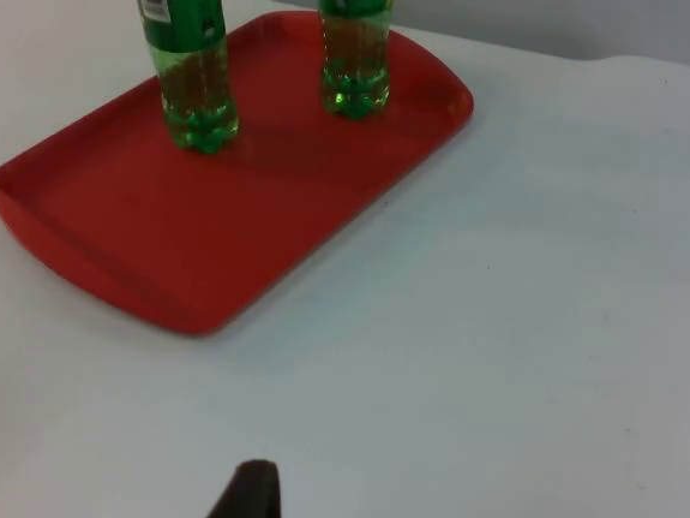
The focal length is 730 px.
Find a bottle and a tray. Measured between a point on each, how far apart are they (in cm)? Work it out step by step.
Bottle: pixel (184, 29), depth ≈ 53.3 cm
Tray: pixel (175, 234), depth ≈ 56.1 cm
Gap in the image plane ≈ 14.6 cm
Depth gap = 56.1 - 53.3 = 2.8 cm
Distance = √(gap in the image plane² + depth gap²) = √(14.6² + 2.8²) = 14.9 cm
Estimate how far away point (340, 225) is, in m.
0.55
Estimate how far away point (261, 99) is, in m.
0.67
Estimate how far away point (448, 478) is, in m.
0.43
